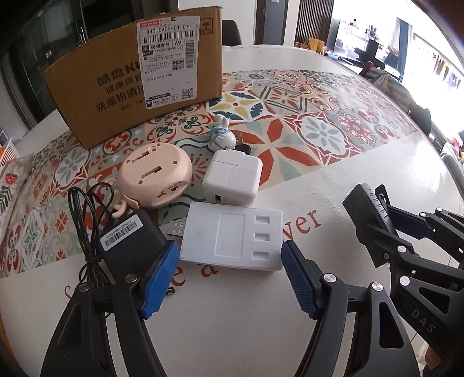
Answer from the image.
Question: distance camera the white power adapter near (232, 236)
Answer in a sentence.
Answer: The distance from the camera to the white power adapter near (232, 236) is 12.9 centimeters.

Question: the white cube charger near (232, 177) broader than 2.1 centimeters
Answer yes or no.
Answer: yes

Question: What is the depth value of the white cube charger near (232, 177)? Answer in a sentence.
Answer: The white cube charger near (232, 177) has a depth from the camera of 14.1 centimeters.

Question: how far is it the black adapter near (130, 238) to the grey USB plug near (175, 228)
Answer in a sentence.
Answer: In the real scene, the black adapter near (130, 238) and the grey USB plug near (175, 228) are separated by 4.3 centimeters, point to point.

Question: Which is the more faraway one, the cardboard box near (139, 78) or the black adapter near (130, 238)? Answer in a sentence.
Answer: In this photo, of the cardboard box near (139, 78) and the black adapter near (130, 238), the more distant one is the cardboard box.

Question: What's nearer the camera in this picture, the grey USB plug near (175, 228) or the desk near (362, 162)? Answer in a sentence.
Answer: Of the grey USB plug near (175, 228) and the desk near (362, 162), the camera is closer to the grey USB plug.

